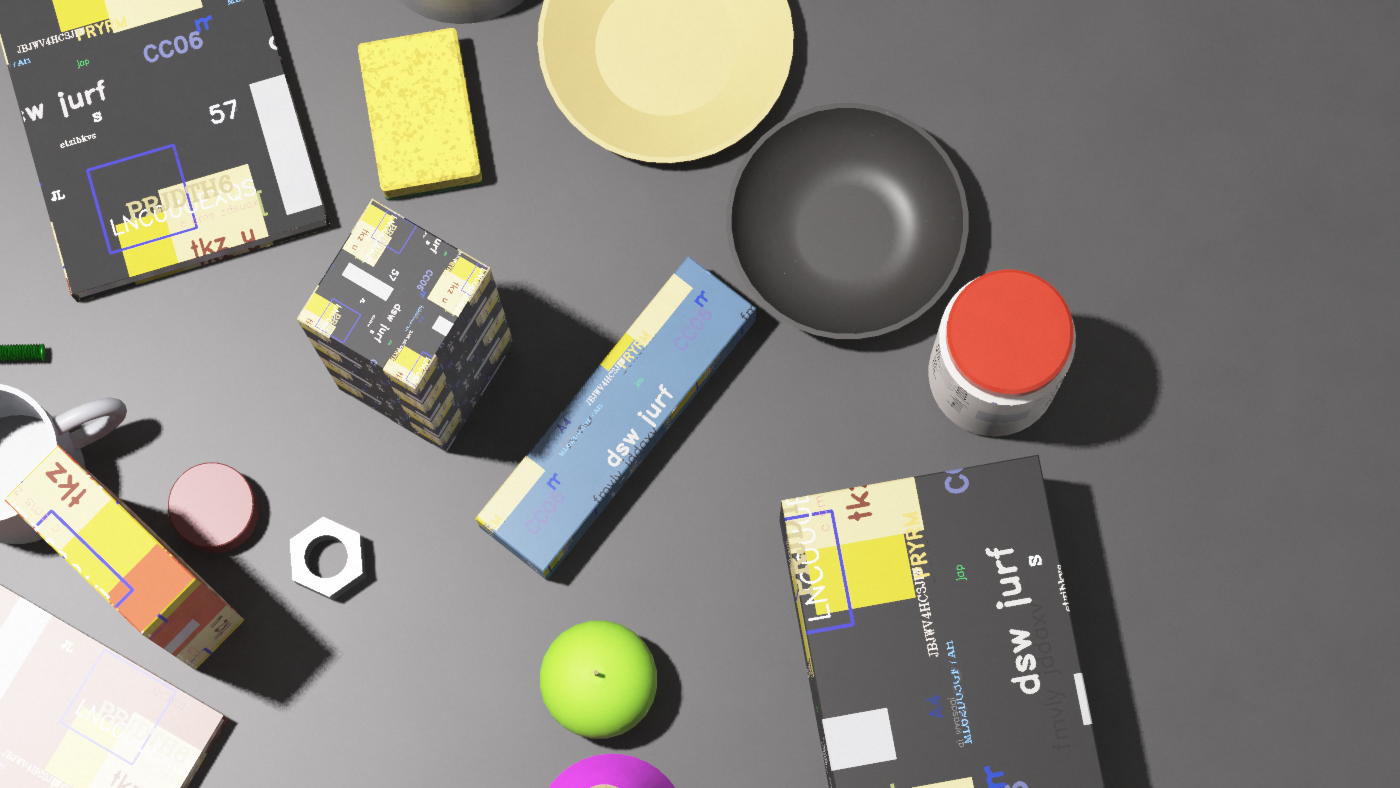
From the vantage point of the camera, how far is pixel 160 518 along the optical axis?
6.412 feet

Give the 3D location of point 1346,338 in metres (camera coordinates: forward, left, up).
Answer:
(1.968, -0.364, 0.031)

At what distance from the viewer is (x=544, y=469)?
1.920 metres

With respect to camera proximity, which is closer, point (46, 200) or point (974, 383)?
point (974, 383)

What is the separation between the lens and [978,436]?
195.9 cm

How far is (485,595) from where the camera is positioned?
1945 mm

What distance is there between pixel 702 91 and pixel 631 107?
4.1 centimetres

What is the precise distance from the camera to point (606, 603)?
194.4 cm

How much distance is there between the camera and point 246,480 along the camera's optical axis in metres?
1.934

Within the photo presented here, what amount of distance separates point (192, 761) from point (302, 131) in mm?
363

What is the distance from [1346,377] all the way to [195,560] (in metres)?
0.652

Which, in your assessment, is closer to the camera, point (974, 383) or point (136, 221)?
point (974, 383)

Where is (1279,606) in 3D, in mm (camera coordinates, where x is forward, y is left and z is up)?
(1941, -322, -118)

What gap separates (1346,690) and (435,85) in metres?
0.610

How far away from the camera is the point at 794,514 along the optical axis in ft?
6.151

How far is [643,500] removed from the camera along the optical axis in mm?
1954
